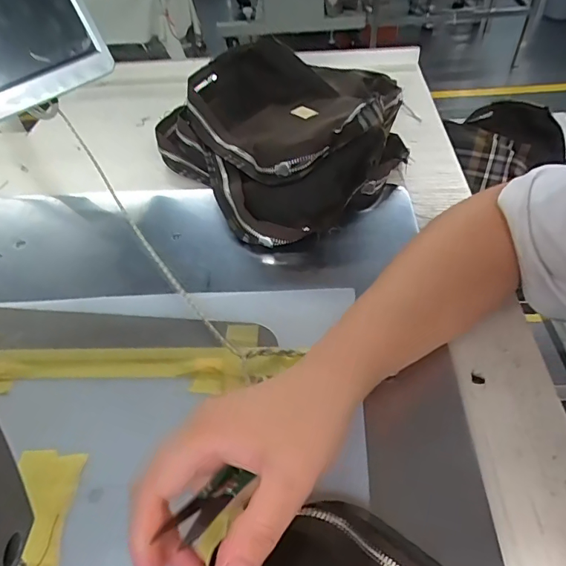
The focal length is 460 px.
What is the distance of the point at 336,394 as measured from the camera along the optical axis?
0.242 meters

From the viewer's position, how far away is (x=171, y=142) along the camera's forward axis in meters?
0.513

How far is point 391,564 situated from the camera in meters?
0.243

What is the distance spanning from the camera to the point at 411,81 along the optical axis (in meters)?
0.633

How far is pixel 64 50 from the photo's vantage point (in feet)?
1.497

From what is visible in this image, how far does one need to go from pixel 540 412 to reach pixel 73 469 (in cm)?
31.0

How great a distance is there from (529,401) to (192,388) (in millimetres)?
236

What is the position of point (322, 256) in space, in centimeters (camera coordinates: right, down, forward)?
(3.7, -2.4, 42.3)

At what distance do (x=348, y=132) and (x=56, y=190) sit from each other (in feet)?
1.491

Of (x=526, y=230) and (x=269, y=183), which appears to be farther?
(x=269, y=183)

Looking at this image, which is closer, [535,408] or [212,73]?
[535,408]

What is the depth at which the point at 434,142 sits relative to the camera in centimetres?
53.2

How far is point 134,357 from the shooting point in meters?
0.341

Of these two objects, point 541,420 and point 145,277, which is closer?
point 541,420

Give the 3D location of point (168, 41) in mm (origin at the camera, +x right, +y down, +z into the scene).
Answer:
(-525, -1103, 2088)

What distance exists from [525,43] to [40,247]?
234.8cm

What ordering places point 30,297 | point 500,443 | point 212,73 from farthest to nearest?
point 212,73 → point 30,297 → point 500,443

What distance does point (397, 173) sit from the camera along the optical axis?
476mm

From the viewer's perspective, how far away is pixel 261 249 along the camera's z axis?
0.416 m

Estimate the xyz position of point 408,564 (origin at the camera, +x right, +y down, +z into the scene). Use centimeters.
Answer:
(6.7, 14.9, 24.1)

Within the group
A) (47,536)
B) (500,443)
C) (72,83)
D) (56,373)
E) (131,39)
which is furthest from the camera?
(131,39)

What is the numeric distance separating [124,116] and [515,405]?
0.594m

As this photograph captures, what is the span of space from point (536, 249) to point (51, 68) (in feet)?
1.533
